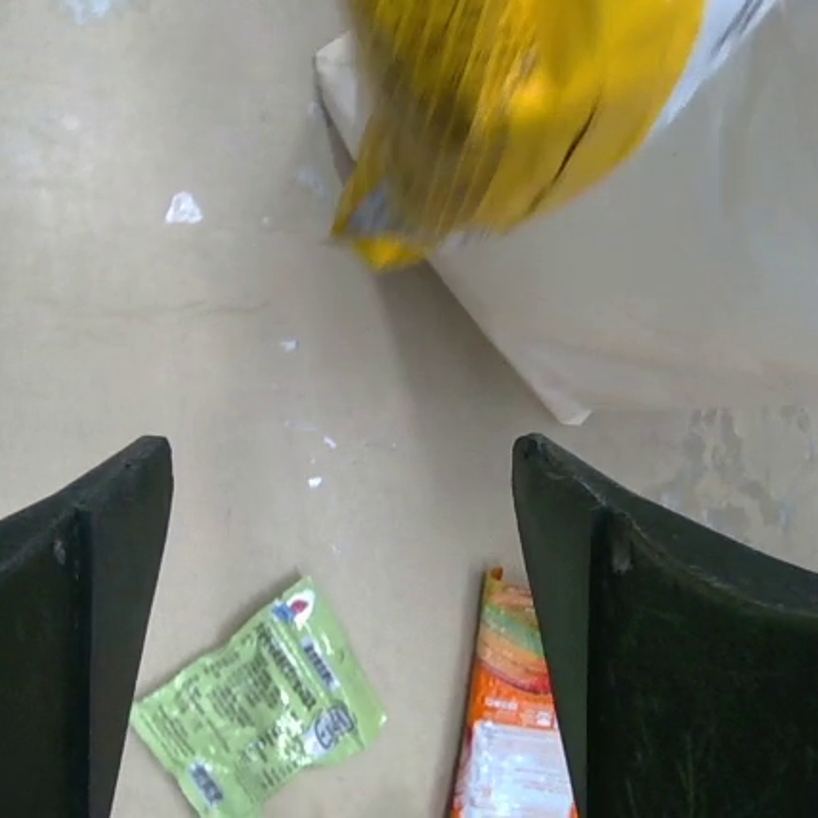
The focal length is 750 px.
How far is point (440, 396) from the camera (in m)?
0.418
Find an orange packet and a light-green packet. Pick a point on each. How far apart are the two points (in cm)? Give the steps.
Orange packet: pixel (511, 769), depth ≈ 39.1 cm
Light-green packet: pixel (281, 702), depth ≈ 36.1 cm
Gap across the image ≈ 12.8 cm
Depth gap = 39.1 - 36.1 = 3.0 cm
Straight-line distance = √(gap across the image² + depth gap²) = √(12.8² + 3.0²) = 13.1 cm
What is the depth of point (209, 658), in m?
0.358
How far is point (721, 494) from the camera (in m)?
0.489
